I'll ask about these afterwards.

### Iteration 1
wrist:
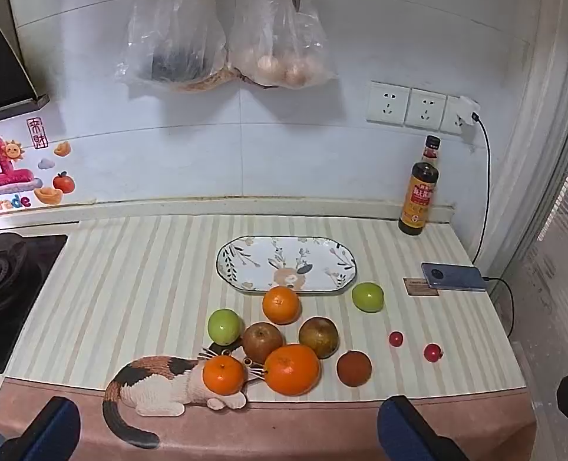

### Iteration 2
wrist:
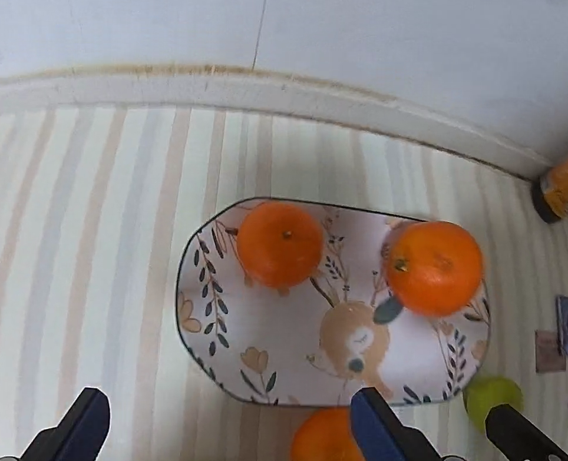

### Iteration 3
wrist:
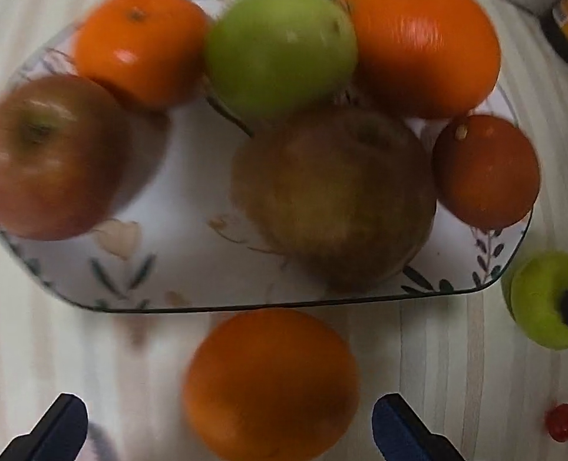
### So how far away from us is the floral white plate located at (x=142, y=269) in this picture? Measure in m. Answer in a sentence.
The depth is 0.140 m.

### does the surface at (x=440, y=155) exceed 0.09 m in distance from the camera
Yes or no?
Yes.

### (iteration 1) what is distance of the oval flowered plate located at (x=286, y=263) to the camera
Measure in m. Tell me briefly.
Approximately 0.746 m.

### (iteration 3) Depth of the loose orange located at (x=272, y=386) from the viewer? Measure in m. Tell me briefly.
Close to 0.101 m.

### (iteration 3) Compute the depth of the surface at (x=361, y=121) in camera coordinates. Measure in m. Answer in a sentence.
It's about 0.117 m away.

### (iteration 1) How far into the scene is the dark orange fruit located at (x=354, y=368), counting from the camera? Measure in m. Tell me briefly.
Estimated at 0.527 m.

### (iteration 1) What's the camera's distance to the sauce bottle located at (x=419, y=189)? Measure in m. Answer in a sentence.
It's 0.791 m away.

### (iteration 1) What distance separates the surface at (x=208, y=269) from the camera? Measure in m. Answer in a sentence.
That's 0.730 m.

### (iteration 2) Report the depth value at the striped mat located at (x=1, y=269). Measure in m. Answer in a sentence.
The camera is 0.254 m from the striped mat located at (x=1, y=269).

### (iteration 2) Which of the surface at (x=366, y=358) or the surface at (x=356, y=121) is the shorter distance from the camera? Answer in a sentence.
It's the surface at (x=366, y=358).

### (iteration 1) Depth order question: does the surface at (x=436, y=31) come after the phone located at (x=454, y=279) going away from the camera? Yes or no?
No.

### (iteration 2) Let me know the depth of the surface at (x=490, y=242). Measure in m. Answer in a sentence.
The depth is 0.385 m.

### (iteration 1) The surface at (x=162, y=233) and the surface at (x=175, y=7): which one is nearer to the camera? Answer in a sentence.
The surface at (x=175, y=7) is nearer.

